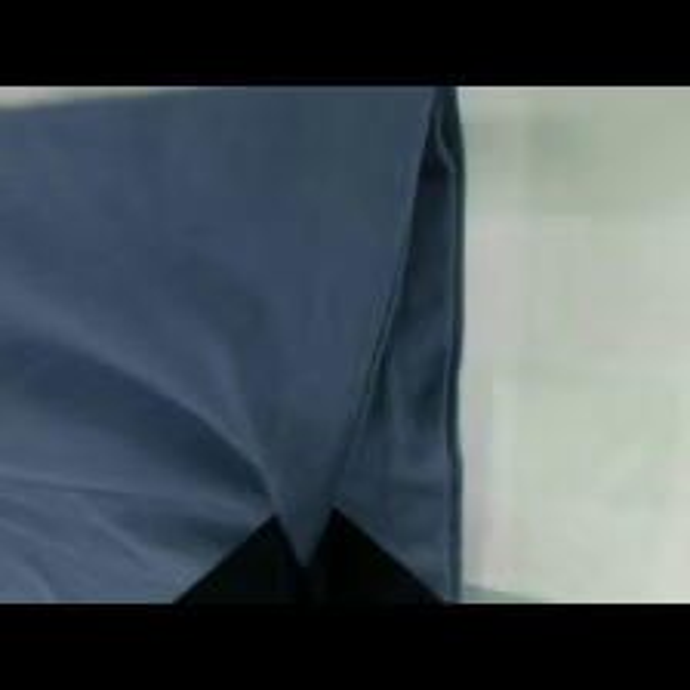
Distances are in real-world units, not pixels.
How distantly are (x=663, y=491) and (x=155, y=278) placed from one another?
0.17m

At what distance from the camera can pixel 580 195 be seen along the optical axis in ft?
0.60

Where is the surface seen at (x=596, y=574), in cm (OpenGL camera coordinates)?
(9.5, -6.1, -22.7)

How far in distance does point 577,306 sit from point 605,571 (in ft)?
0.29

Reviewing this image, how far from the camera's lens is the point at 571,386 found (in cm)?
20.3

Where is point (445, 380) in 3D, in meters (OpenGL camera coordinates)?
(0.043, 0.001, -0.211)

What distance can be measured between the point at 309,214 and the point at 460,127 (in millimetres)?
45

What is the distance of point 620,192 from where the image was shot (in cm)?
17.7

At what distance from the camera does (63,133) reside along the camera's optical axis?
218 mm

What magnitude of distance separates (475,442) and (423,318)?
4.4cm

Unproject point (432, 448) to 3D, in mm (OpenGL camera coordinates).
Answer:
(41, -20, -218)

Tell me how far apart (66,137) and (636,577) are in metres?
0.22

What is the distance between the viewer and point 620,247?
18.3 cm

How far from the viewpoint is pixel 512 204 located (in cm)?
18.8

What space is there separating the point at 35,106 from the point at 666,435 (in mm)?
213

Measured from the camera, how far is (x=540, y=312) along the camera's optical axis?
199mm

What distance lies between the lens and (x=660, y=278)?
18.2 centimetres

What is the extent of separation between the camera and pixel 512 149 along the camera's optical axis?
18.4 cm
